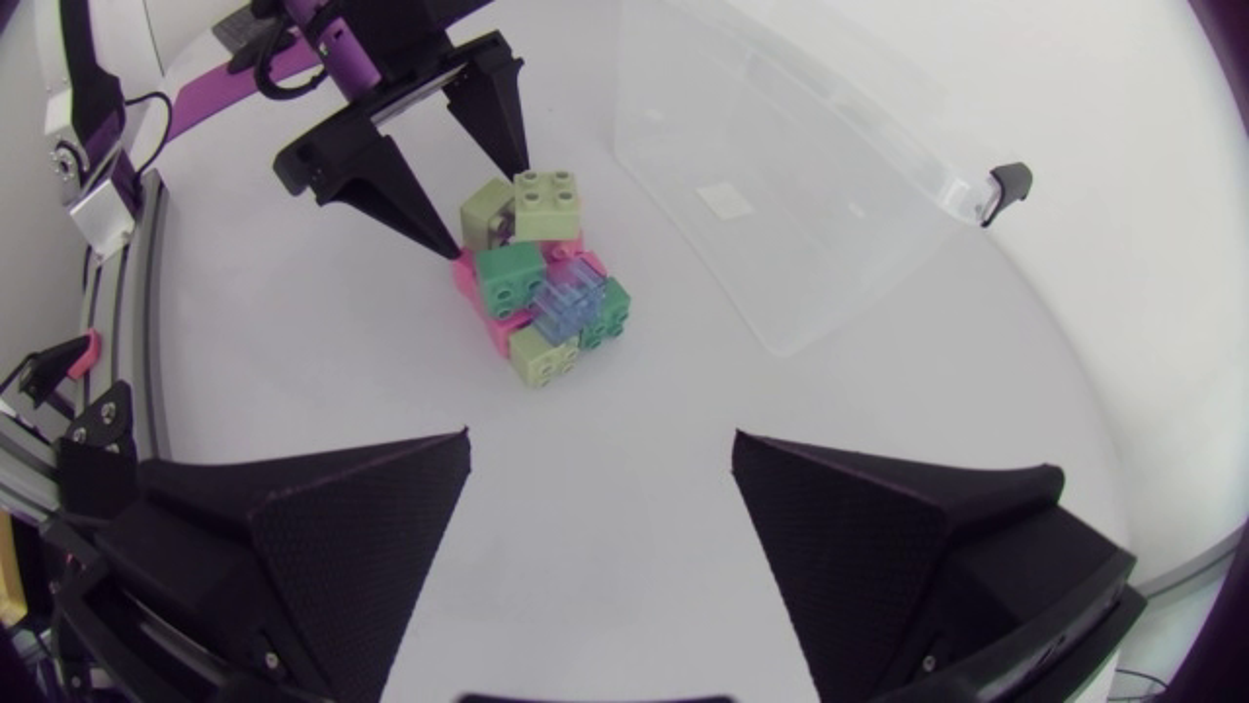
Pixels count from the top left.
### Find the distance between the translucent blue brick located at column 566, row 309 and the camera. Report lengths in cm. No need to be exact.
21 centimeters

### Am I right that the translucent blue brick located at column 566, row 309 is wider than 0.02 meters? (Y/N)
Y

